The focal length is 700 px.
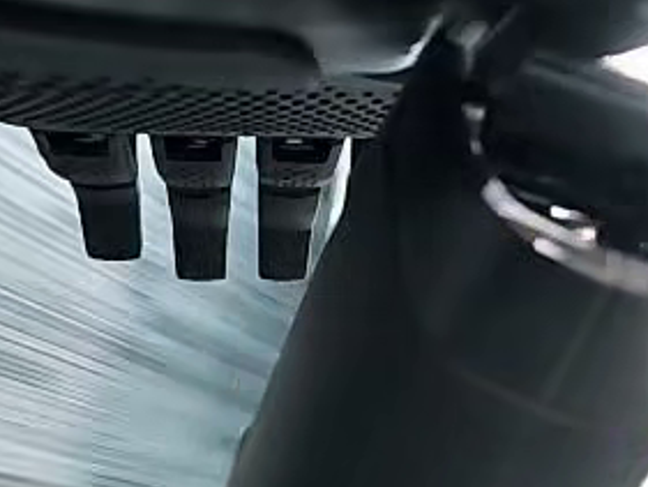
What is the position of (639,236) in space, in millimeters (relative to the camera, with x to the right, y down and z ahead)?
(27, -1, 63)

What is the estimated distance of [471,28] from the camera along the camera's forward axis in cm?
6.2

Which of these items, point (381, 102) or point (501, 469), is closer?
point (501, 469)

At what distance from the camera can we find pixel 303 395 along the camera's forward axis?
0.069 metres

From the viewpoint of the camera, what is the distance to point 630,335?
0.185 ft

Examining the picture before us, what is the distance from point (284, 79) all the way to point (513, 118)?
24mm

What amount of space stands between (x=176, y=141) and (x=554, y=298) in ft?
0.274

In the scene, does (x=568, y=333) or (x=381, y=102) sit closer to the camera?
(x=568, y=333)

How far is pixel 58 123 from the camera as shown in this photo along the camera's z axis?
0.283 ft

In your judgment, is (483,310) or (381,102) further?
(381,102)

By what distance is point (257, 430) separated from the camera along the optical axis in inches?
2.97

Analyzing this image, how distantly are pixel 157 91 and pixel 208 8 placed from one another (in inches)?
0.72

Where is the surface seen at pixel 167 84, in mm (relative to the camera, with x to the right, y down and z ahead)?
(-17, -17, 73)

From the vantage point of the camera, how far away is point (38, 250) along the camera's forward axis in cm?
87.8

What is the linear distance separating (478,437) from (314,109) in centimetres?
4.3

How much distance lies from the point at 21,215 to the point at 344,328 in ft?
2.933

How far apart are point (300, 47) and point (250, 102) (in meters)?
0.017

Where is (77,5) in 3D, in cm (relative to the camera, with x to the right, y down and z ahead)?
(-2.1, -2.0, 5.9)

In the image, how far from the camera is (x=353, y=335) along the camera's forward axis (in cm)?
6.4

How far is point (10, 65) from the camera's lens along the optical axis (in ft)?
0.220

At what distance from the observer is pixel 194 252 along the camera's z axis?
0.170m
